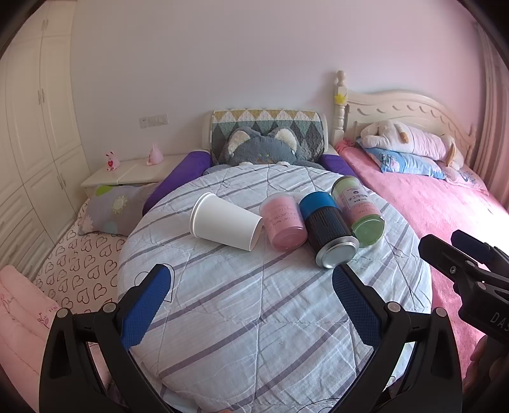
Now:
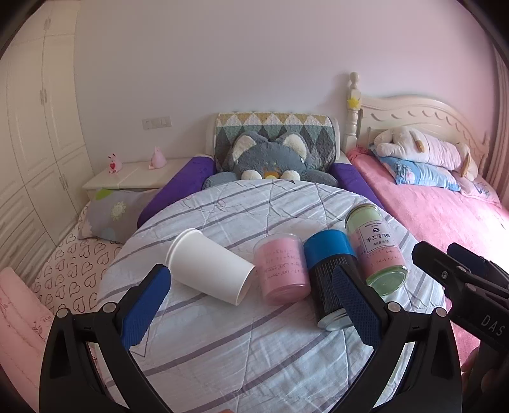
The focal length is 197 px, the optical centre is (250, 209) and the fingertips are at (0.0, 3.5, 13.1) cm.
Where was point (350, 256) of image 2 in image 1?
[335, 208]
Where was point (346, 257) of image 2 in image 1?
[332, 208]
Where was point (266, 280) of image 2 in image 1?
[272, 227]
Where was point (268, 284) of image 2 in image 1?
[273, 229]
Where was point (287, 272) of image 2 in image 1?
[288, 218]
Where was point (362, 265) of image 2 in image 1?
[346, 216]
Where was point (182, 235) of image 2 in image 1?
[201, 198]
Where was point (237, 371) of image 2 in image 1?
[254, 303]
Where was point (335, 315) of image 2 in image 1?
[328, 247]
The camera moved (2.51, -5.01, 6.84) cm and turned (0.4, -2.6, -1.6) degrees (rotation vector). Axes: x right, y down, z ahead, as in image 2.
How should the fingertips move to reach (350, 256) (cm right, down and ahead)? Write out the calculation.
Same point in image 1: (335, 208)
Lens distortion: too large to triangulate
Depth ≈ 19.9 cm
Right of the camera ≈ 11.4 cm
Down from the camera ≈ 5.4 cm
From the fingertips = (right, down, depth) - fingertips = (11.4, 5.4, 19.9) - (0.0, 3.5, 13.1) = (11.4, 1.9, 6.8) cm
Between the fingers? no
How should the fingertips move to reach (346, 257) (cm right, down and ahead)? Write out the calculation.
Same point in image 1: (332, 208)
Lens distortion: too large to triangulate
Depth ≈ 19.7 cm
Right of the camera ≈ 10.8 cm
Down from the camera ≈ 5.4 cm
From the fingertips = (right, down, depth) - fingertips = (10.8, 5.4, 19.7) - (0.0, 3.5, 13.1) = (10.8, 1.9, 6.6) cm
Between the fingers? no
